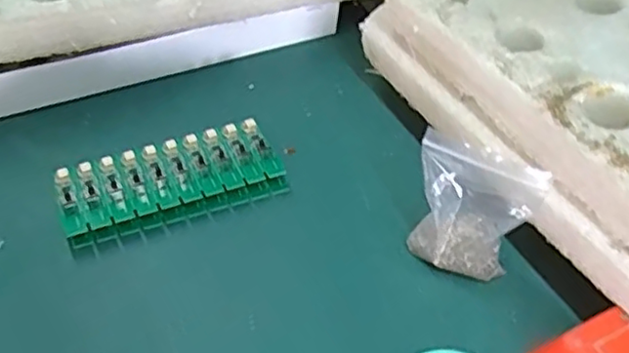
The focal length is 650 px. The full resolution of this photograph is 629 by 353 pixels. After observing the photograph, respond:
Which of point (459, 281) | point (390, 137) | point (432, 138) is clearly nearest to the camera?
point (432, 138)

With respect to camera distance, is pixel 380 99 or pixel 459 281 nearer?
pixel 459 281

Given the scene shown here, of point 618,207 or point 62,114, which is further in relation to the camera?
point 62,114

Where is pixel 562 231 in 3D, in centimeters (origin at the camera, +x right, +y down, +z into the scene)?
(13.2, 2.9, 34.7)

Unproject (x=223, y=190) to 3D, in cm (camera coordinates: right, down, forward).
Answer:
(-5.8, 0.9, 41.4)

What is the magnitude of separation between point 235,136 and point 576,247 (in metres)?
0.229

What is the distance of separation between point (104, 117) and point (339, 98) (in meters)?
0.174

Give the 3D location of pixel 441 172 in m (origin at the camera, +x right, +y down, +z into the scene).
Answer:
(0.073, -0.003, 0.371)

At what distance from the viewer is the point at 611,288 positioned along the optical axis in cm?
33.3

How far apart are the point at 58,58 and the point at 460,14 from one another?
0.271 meters

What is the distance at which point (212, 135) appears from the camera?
0.446 metres

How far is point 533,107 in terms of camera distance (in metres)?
0.340

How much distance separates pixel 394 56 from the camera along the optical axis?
44.8 centimetres

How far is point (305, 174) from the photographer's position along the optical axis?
1.459 ft

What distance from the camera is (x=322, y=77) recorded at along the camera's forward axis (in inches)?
20.09

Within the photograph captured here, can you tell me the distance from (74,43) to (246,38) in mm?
128

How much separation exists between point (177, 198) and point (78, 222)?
0.197ft

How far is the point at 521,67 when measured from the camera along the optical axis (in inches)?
14.07

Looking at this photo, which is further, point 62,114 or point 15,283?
point 62,114

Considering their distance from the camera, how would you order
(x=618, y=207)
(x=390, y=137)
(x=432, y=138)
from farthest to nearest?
(x=390, y=137) > (x=432, y=138) > (x=618, y=207)

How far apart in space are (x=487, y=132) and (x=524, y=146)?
31 millimetres

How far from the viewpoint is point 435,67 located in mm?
410

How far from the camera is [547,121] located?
33.6 centimetres
